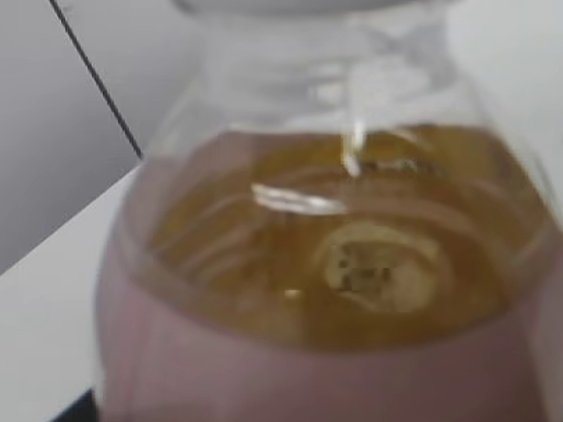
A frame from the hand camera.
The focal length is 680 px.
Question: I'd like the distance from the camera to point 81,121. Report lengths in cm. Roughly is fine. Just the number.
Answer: 52

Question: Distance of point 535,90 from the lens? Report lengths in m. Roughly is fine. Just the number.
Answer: 0.37

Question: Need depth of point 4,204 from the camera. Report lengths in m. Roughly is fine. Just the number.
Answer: 0.49

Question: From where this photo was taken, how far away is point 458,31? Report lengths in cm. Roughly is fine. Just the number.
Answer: 46

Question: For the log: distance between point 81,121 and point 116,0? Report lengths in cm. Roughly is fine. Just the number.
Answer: 9

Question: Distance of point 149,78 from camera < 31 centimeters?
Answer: no

